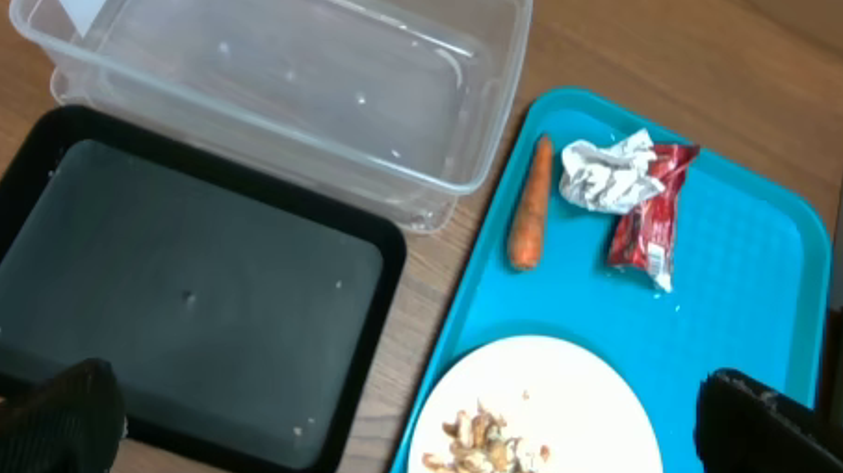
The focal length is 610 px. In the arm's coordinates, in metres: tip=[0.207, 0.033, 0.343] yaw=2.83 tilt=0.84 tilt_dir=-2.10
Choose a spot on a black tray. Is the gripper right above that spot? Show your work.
Black tray: at (153, 260)
Where the gripper would land: (291, 401)
Error right in the image ≈ -0.103 m
Error up in the image ≈ 0.092 m
Image right, in the arm's axes = (cos(yaw), sin(yaw)) = (cos(2.83), sin(2.83)) = (-0.952, 0.307)
Image up, in the arm's axes = (-sin(yaw), cos(yaw)) = (-0.307, -0.952)
Move = error right × image right + error up × image up = -0.103 × (-0.952, 0.307) + 0.092 × (-0.307, -0.952) = (0.070, -0.119) m
Goal = tip + move = (0.207, 0.033) + (0.070, -0.119) = (0.277, -0.086) m
Length of the move = √(0.070² + (-0.119)²) = 0.138 m
Lined up (within 0.02 m)? 0.138 ≥ 0.02, so no
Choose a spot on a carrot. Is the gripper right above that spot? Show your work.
Carrot: at (535, 193)
Where the gripper would land: (291, 401)
Error right in the image ≈ 0.182 m
Error up in the image ≈ 0.159 m
Image right, in the arm's axes = (cos(yaw), sin(yaw)) = (cos(2.83), sin(2.83)) = (-0.952, 0.307)
Image up, in the arm's axes = (-sin(yaw), cos(yaw)) = (-0.307, -0.952)
Move = error right × image right + error up × image up = 0.182 × (-0.952, 0.307) + 0.159 × (-0.307, -0.952) = (-0.222, -0.095) m
Goal = tip + move = (0.207, 0.033) + (-0.222, -0.095) = (-0.015, -0.062) m
Length of the move = √((-0.222)² + (-0.095)²) = 0.241 m
Lined up (within 0.02 m)? 0.241 ≥ 0.02, so no
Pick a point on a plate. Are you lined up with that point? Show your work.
Plate: at (535, 379)
Where the gripper would land: (291, 401)
Error right in the image ≈ 0.180 m
Error up in the image ≈ 0.016 m
Image right, in the arm's axes = (cos(yaw), sin(yaw)) = (cos(2.83), sin(2.83)) = (-0.952, 0.307)
Image up, in the arm's axes = (-sin(yaw), cos(yaw)) = (-0.307, -0.952)
Move = error right × image right + error up × image up = 0.180 × (-0.952, 0.307) + 0.016 × (-0.307, -0.952) = (-0.176, 0.040) m
Goal = tip + move = (0.207, 0.033) + (-0.176, 0.040) = (0.031, 0.073) m
Length of the move = √((-0.176)² + 0.040²) = 0.180 m
Lined up (within 0.02 m)? 0.180 ≥ 0.02, so no
